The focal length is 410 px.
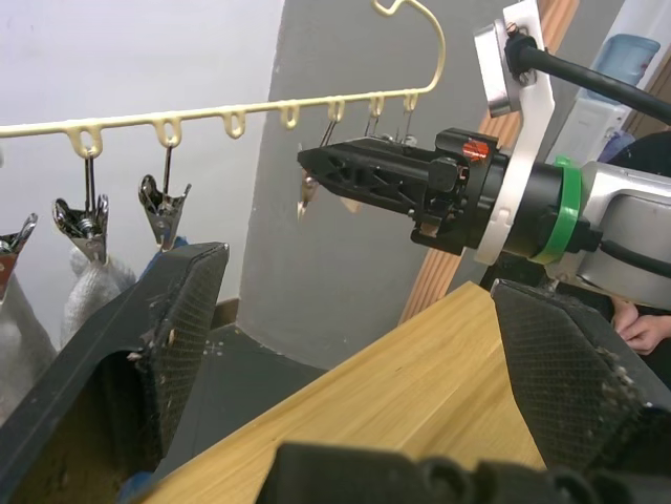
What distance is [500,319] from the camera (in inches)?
4.12

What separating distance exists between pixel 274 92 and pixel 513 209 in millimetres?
942

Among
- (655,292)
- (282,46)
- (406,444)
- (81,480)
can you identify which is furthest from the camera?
(282,46)

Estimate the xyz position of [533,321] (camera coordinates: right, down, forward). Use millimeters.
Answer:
(43, 15, 88)

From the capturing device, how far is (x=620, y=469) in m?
0.06

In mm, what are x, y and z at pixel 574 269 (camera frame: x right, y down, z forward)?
(113, 8, 192)

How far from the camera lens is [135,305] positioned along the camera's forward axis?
0.221 ft

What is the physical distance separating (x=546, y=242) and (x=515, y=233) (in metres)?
0.01

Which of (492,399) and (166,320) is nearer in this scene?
(166,320)

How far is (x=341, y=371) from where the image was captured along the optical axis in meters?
0.47

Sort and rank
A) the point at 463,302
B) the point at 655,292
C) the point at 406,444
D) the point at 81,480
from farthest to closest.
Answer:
1. the point at 463,302
2. the point at 406,444
3. the point at 655,292
4. the point at 81,480

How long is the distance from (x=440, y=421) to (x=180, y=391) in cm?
40.2

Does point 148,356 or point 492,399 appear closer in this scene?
point 148,356

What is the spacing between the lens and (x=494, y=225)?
18.6cm

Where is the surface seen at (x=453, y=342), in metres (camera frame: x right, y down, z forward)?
(0.155, 0.119, 0.537)

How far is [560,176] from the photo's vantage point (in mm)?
185

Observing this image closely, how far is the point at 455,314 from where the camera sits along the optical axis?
1.958ft

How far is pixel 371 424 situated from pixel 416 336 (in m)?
0.16

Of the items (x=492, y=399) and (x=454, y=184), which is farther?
(x=492, y=399)

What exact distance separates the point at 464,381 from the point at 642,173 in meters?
0.35

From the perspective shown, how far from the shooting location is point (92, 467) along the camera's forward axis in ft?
0.20

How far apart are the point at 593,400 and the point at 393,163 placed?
0.453 ft

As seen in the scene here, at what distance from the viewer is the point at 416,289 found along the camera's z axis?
691 mm
